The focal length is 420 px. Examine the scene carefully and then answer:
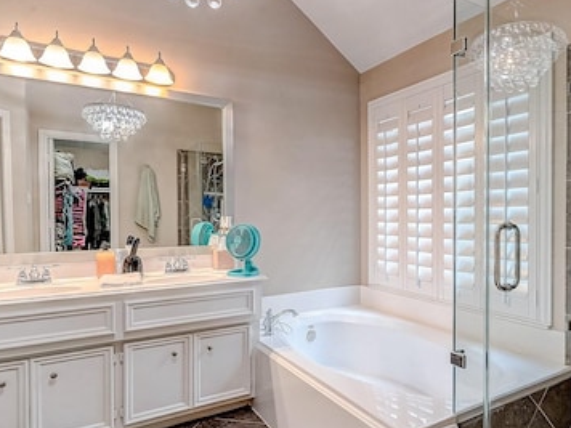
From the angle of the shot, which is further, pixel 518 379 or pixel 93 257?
pixel 93 257

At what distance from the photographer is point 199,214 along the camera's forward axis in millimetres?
2924

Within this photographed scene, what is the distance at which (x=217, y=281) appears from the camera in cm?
252

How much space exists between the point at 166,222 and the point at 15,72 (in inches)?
44.2

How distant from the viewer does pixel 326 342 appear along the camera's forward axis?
297 centimetres

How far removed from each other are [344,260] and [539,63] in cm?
198

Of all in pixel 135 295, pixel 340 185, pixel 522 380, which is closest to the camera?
pixel 522 380

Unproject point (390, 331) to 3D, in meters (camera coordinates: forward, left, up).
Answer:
(2.75, -0.73, -0.80)

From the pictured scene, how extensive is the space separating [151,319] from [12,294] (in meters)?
0.63

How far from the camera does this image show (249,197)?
3.06m

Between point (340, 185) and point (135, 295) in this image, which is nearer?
point (135, 295)

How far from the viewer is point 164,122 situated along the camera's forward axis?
2.85 m

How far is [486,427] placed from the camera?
5.48 ft

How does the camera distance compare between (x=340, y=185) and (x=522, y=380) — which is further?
(x=340, y=185)

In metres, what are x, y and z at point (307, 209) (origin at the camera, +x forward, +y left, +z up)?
(3.25, -0.19, 0.04)

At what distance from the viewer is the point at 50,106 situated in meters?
2.60

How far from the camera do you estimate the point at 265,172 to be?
3.11 metres

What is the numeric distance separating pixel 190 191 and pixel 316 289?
1.21m

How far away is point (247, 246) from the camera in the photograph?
272cm

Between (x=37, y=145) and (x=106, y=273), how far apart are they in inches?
32.0

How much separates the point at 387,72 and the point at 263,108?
1.01 metres

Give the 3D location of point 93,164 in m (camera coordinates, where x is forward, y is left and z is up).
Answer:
(2.68, 1.12, 0.29)

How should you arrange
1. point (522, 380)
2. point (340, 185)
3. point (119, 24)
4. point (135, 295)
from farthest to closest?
point (340, 185), point (119, 24), point (135, 295), point (522, 380)
